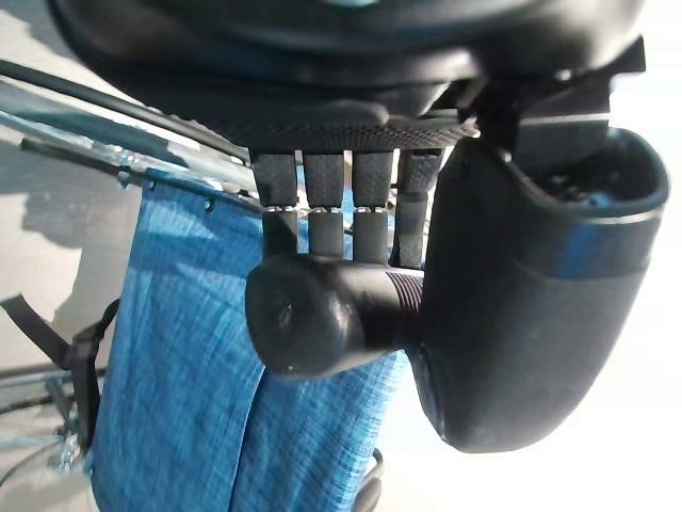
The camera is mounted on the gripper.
[INFO] point column 326, row 261 camera depth: 97 mm
[INFO] camera proximity point column 205, row 435 vs point column 225, row 102: point column 225, row 102
[INFO] point column 139, row 412 distance to camera: 383 mm
